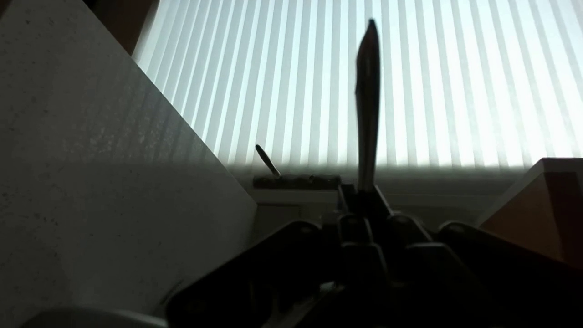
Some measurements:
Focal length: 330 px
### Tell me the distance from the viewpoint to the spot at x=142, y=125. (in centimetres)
Roughly 38.7 centimetres from the viewpoint.

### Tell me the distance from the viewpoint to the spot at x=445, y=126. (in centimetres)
Roughly 93.9 centimetres from the viewpoint.

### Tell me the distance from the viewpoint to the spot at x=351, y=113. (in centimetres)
Roughly 101.1 centimetres from the viewpoint.

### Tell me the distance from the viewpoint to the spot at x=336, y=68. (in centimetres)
Roughly 109.3 centimetres from the viewpoint.

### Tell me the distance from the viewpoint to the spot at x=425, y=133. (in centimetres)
Roughly 94.0 centimetres from the viewpoint.

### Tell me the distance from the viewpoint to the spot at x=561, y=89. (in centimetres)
Roughly 93.1 centimetres from the viewpoint.

